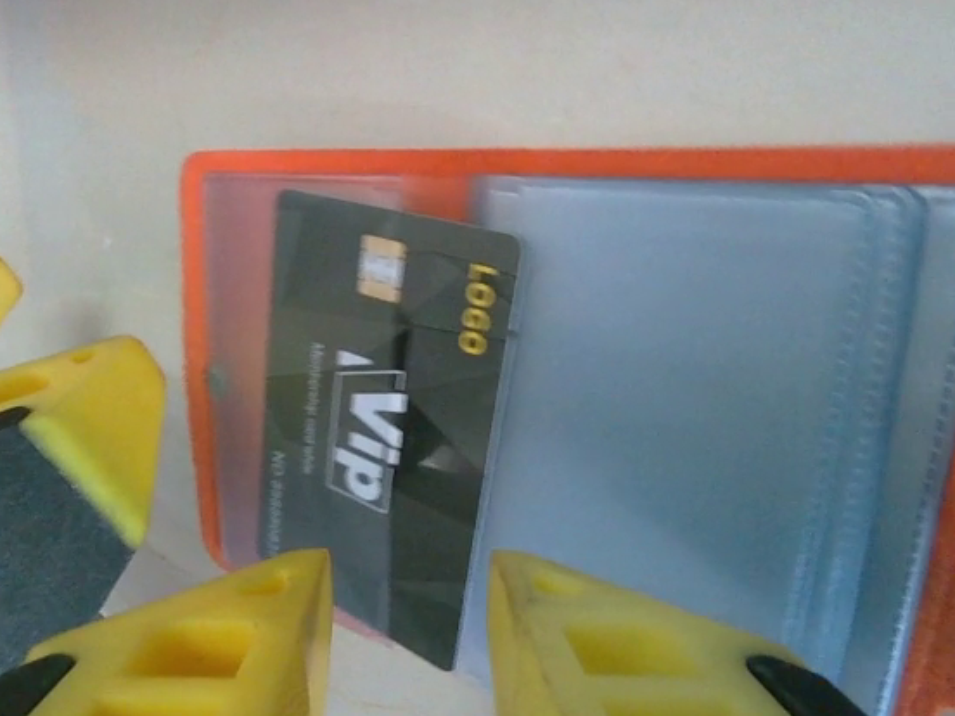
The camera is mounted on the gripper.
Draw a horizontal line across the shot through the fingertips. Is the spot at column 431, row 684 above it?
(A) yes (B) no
(B) no
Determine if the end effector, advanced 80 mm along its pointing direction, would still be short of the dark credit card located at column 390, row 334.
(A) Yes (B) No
(B) No
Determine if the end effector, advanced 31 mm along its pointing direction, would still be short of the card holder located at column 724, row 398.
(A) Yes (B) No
(B) No
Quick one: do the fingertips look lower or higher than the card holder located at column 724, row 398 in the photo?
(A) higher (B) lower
(B) lower
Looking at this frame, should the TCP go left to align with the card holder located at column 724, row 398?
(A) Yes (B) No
(B) No
